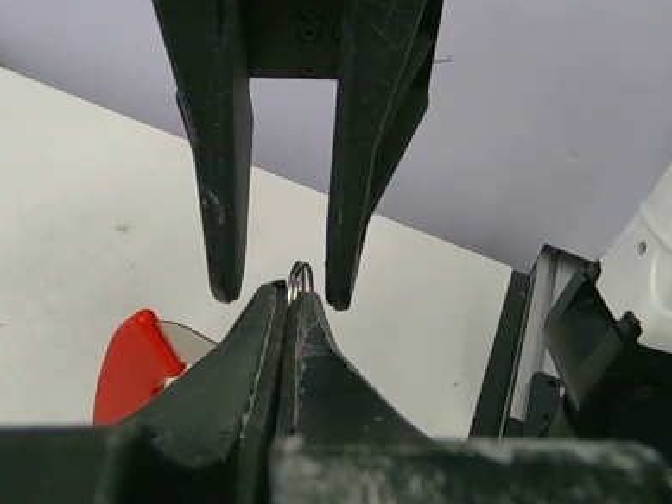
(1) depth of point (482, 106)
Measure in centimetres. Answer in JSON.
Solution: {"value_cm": 65.4}
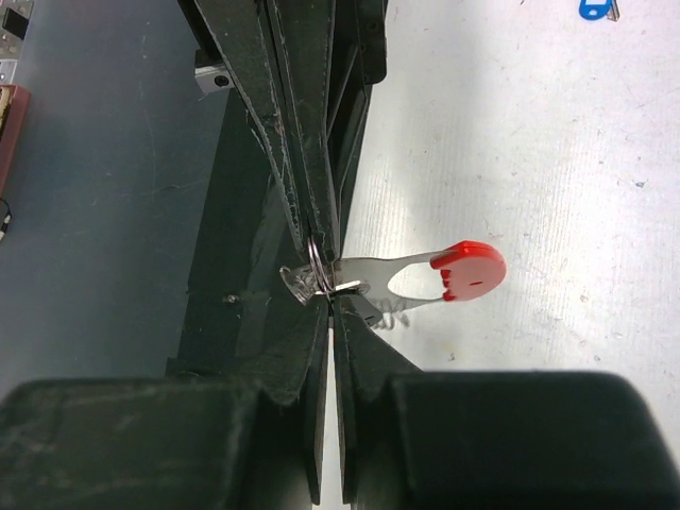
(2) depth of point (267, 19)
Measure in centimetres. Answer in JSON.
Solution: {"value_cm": 11.5}
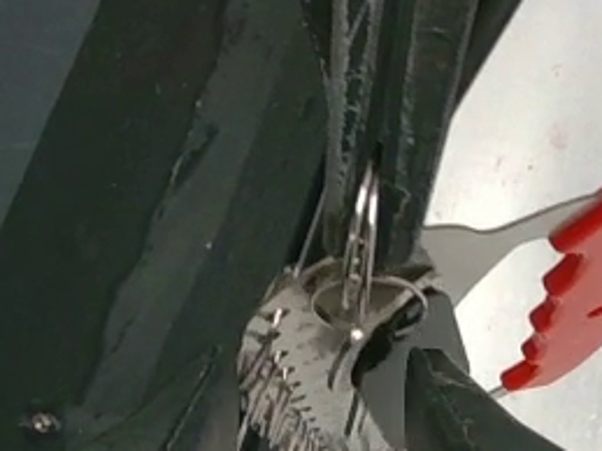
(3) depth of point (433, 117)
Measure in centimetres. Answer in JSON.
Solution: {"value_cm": 11.8}
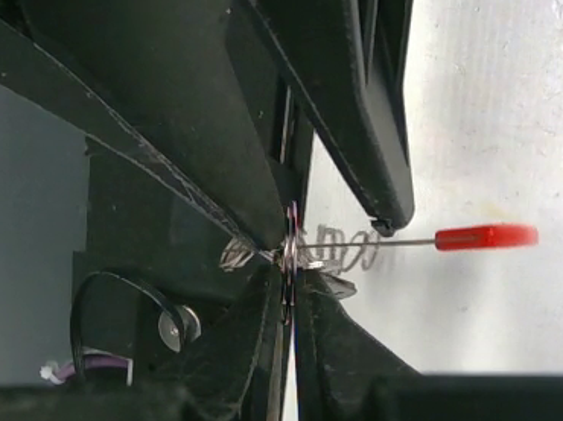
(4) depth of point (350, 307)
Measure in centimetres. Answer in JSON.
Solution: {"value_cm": 33.6}
